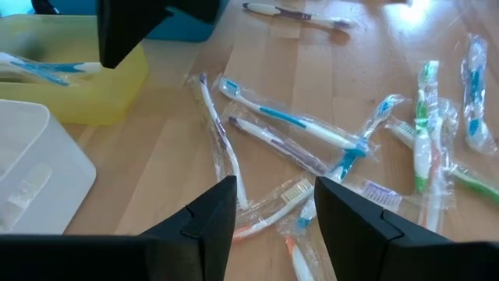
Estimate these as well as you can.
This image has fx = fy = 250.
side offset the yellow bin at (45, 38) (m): left 0.301
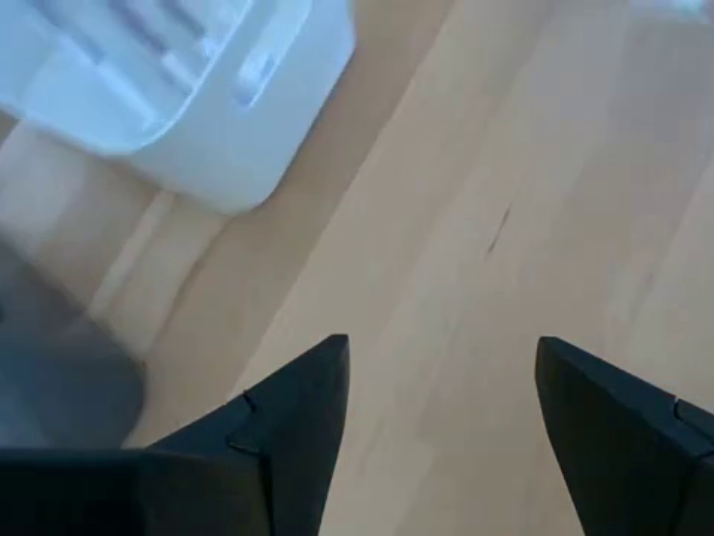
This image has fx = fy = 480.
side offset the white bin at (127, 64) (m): left 0.142
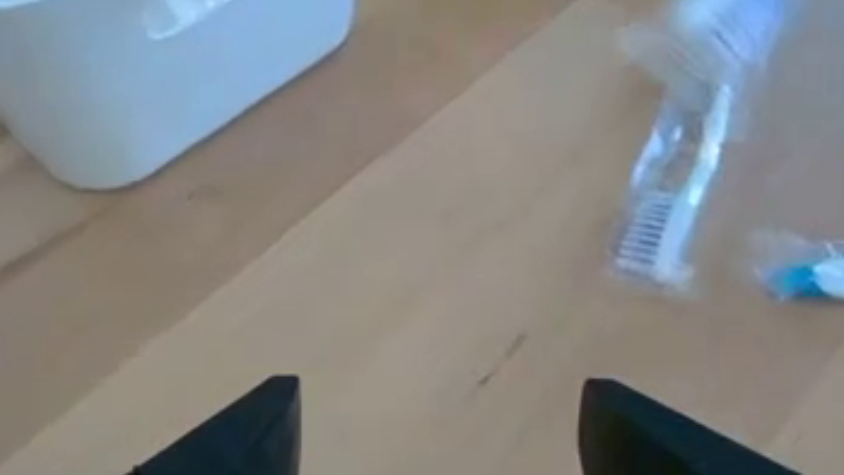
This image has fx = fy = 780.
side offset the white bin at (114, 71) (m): left 0.077
